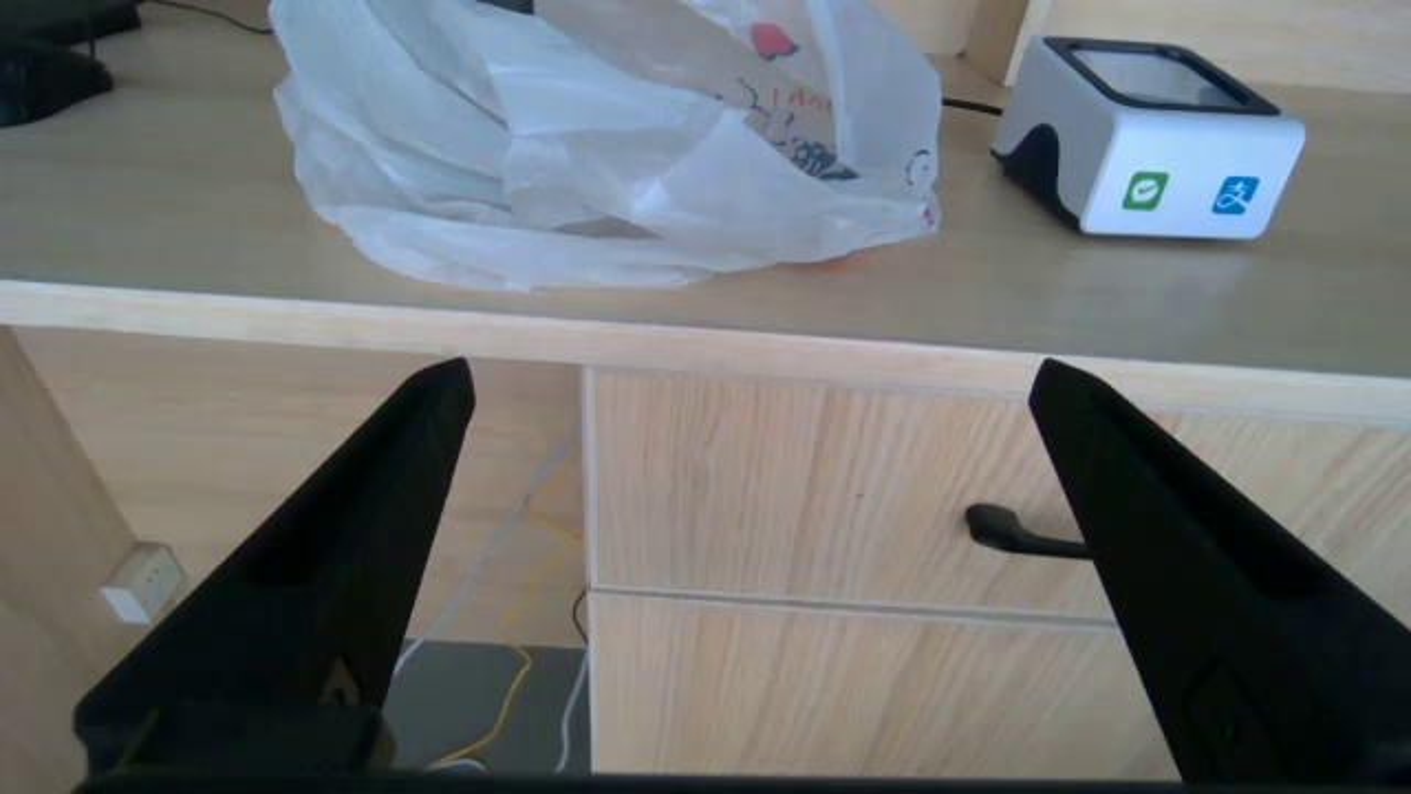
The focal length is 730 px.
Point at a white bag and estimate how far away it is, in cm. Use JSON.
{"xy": [605, 142], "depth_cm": 17.4}
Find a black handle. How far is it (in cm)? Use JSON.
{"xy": [997, 530], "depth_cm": 29.7}
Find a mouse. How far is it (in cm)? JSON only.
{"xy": [51, 78], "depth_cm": 37.6}
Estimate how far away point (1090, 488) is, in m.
0.109
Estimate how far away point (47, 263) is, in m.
0.260
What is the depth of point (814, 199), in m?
0.191
